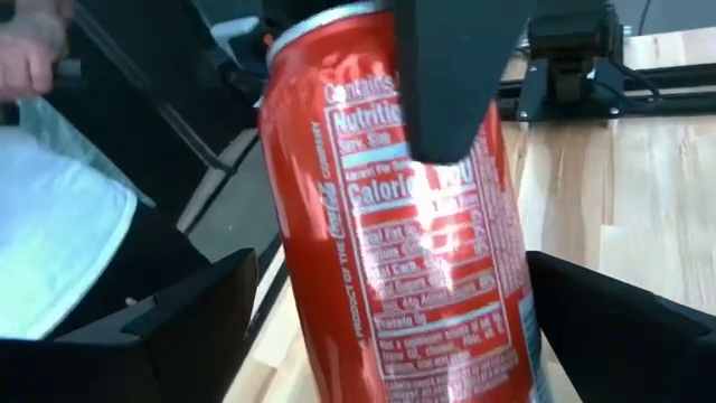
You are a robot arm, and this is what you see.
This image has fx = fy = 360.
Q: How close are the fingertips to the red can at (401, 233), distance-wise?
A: ~3.4 cm
